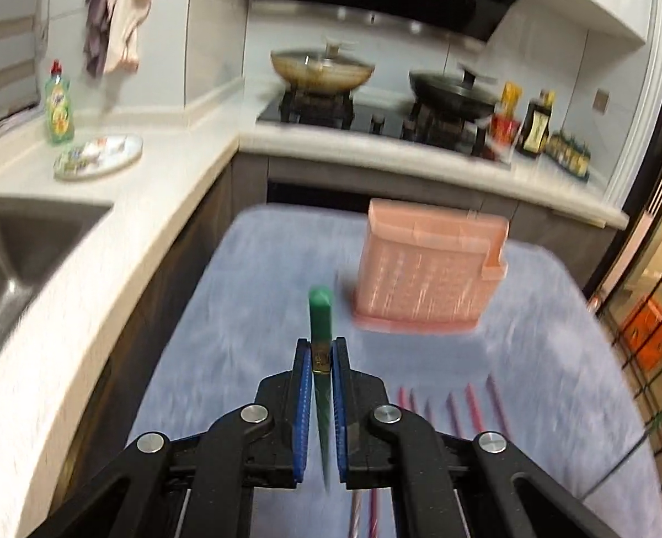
The distance between the camera and the pink basket near (x=425, y=270) comes out to 14.8in.
Seen from the camera, of the white counter near (x=110, y=243) and the tan pan near (x=321, y=66) the further one is the tan pan.
Of the black pan near (x=453, y=91) and the spot at (x=518, y=371), the one in front from the camera's view is the spot at (x=518, y=371).
distance from the white counter near (x=110, y=243) to the green soap bottle near (x=59, y=103) is roughly 22.1in
The range from the camera to the green chopstick near (x=320, y=314) is 4.2in.
The 3D distance between the tan pan near (x=321, y=66) and the green chopstick near (x=320, y=314) comes to 34.4in.
